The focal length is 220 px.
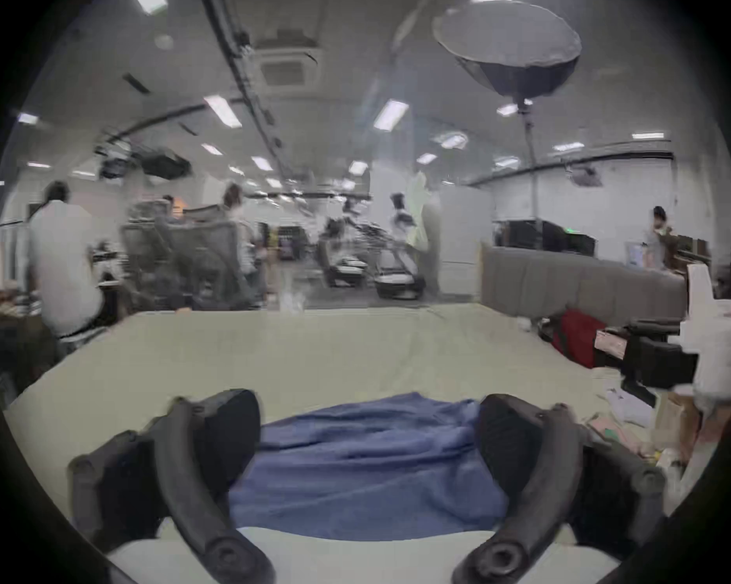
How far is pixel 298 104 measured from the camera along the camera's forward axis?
4.573 m

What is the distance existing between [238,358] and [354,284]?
3.367 metres

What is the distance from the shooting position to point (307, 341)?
2.392 feet

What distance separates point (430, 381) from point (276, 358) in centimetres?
43.6

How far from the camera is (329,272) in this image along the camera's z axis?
383.2 cm

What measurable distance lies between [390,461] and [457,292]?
336.7cm

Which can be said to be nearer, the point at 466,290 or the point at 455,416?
the point at 455,416

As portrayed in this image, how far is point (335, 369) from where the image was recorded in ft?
1.872

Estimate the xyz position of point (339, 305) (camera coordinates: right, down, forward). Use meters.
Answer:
(-0.353, 0.182, 3.032)

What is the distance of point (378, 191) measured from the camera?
5816mm

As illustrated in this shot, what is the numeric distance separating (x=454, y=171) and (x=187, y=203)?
29.242ft

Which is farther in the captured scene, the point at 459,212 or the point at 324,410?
the point at 459,212

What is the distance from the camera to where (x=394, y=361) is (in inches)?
24.60

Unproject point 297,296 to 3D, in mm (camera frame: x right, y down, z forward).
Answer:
(-1085, 74, 3447)

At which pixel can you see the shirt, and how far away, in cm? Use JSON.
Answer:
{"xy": [365, 466], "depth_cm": 27.4}

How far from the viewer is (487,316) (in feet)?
3.434

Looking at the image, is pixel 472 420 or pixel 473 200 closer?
pixel 472 420

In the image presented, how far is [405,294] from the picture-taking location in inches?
123.14
